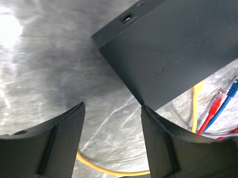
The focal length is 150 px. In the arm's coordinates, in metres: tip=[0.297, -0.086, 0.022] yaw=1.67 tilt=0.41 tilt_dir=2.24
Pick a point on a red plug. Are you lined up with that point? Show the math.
Red plug: at (213, 110)
Where the gripper would land: (108, 97)
Gap right in the image ≈ 0.173 m
Gap up in the image ≈ -0.065 m
Image right, in the arm's axes = (cos(yaw), sin(yaw)) = (cos(1.67), sin(1.67)) = (-0.099, 0.995)
Image up, in the arm's axes = (-sin(yaw), cos(yaw)) = (-0.995, -0.099)
Move = gap right × image right + gap up × image up = 0.173 × (-0.099, 0.995) + (-0.065) × (-0.995, -0.099) = (0.048, 0.179) m
Target = tip + move = (0.297, -0.086) + (0.048, 0.179) = (0.345, 0.093) m
Length of the move = √(0.048² + 0.179²) = 0.185 m
Lined up (within 0.02 m)? 0.185 ≥ 0.02, so no
